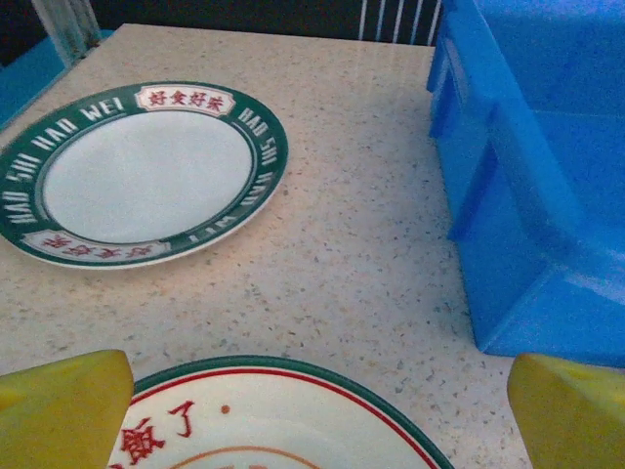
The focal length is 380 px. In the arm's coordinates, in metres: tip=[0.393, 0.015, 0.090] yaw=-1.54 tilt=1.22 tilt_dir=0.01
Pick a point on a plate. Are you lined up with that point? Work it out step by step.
Plate: pixel (138, 175)
Where the gripper would land if lowered straight down: (308, 447)
Gap right in the picture ≈ -0.115 m
Gap up in the picture ≈ 0.157 m
Picture right, in the arm's axes = (cos(yaw), sin(yaw)) = (cos(-1.54), sin(-1.54)) = (0.031, -1.000)
Picture up, in the arm's axes = (-sin(yaw), cos(yaw)) = (1.000, 0.031)
Move = gap right * picture right + gap up * picture up = -0.115 * (0.031, -1.000) + 0.157 * (1.000, 0.031) = (0.153, 0.120) m
Target = tip + move = (0.393, 0.015) + (0.153, 0.120) = (0.546, 0.135) m
Distance to move = sqrt(0.153^2 + 0.120^2) = 0.194 m
Lined up (within 0.02 m)? 0.194 >= 0.02, so no
